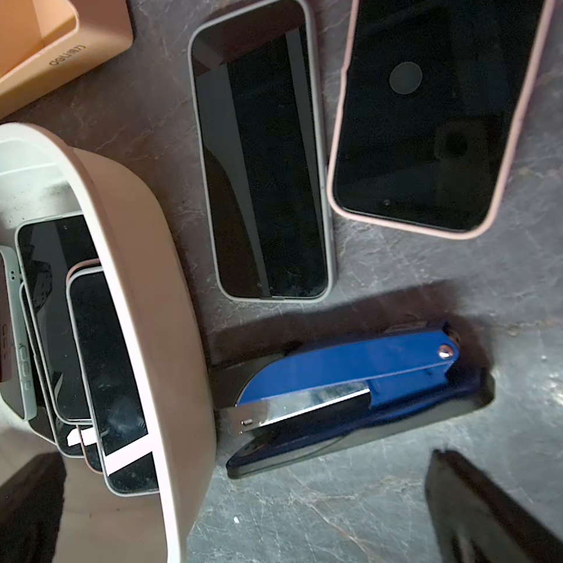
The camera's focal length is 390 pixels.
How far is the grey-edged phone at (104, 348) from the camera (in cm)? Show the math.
Physical size ≈ 15.3 cm
Opposite edges: (87, 267), (136, 494)
Size in pixels = √((136 − 87)² + (494 − 267)²) = 232 px
Depth = focal length × physical size / size in pixels = 390 × 15.3 / 232 = 25.7 cm
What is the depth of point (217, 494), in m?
0.300
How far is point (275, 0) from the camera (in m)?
0.198
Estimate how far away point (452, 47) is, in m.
0.169
